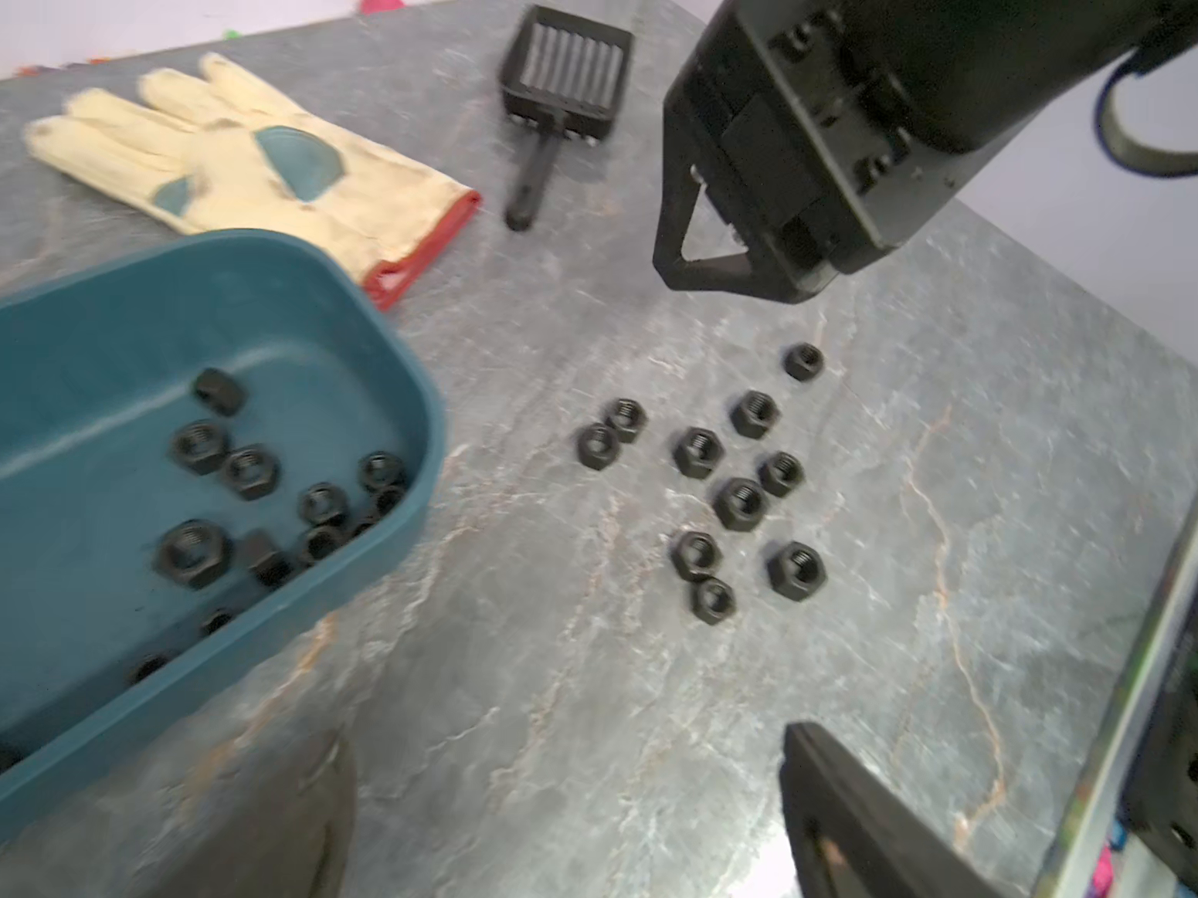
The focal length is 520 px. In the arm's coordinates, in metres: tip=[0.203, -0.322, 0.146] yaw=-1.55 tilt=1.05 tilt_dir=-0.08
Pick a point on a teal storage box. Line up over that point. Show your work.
Teal storage box: pixel (1, 489)
Where the gripper would land: (507, 782)
Error right in the picture ≈ -0.226 m
Error up in the picture ≈ 0.102 m
Picture right, in the arm's axes = (cos(yaw), sin(yaw)) = (cos(-1.55), sin(-1.55)) = (0.021, -1.000)
Picture up, in the arm's axes = (-sin(yaw), cos(yaw)) = (1.000, 0.021)
Move = error right × picture right + error up × picture up = -0.226 × (0.021, -1.000) + 0.102 × (1.000, 0.021) = (0.097, 0.228) m
Goal = tip + move = (0.203, -0.322) + (0.097, 0.228) = (0.300, -0.094) m
Distance to move = √(0.097² + 0.228²) = 0.248 m
Lined up before moving (within 0.02 m)? 0.248 ≥ 0.02, so no
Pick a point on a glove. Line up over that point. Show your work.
Glove: pixel (223, 158)
Where the gripper would land: (507, 782)
Error right in the picture ≈ -0.192 m
Error up in the picture ≈ 0.307 m
Picture right, in the arm's axes = (cos(yaw), sin(yaw)) = (cos(-1.55), sin(-1.55)) = (0.021, -1.000)
Picture up, in the arm's axes = (-sin(yaw), cos(yaw)) = (1.000, 0.021)
Move = error right × picture right + error up × picture up = -0.192 × (0.021, -1.000) + 0.307 × (1.000, 0.021) = (0.303, 0.198) m
Goal = tip + move = (0.203, -0.322) + (0.303, 0.198) = (0.506, -0.124) m
Distance to move = √(0.303² + 0.198²) = 0.362 m
Lined up before moving (within 0.02 m)? 0.362 ≥ 0.02, so no
